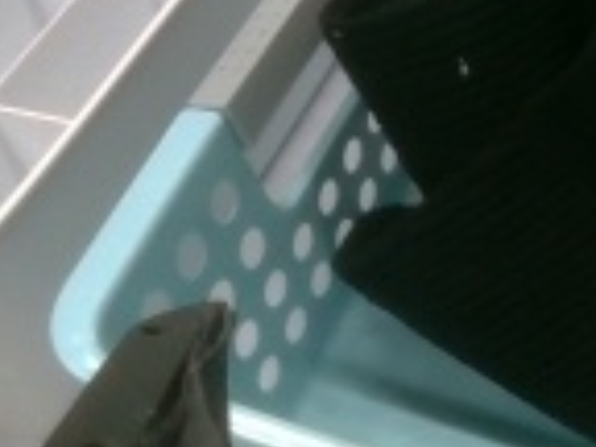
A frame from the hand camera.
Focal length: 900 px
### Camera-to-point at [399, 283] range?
Around 7.7 inches

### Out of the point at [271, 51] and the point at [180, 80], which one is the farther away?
The point at [180, 80]

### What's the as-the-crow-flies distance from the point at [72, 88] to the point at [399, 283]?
Around 5.7 inches

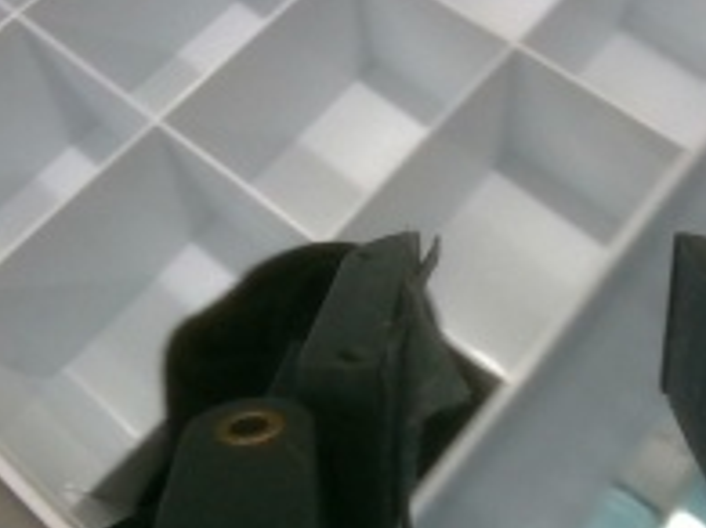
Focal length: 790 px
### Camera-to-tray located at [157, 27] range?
Around 11.2 inches

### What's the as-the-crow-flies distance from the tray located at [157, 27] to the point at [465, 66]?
Around 4.4 inches

